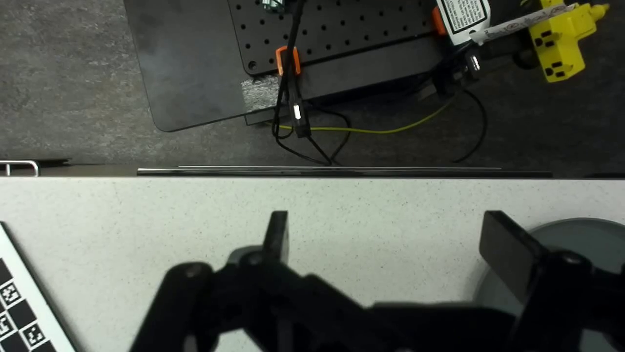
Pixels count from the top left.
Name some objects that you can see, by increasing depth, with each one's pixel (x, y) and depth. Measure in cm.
gray round plate: [602, 241], 44.0 cm
checkerboard calibration board: [28, 323], 46.1 cm
black perforated metal plate: [328, 29], 46.4 cm

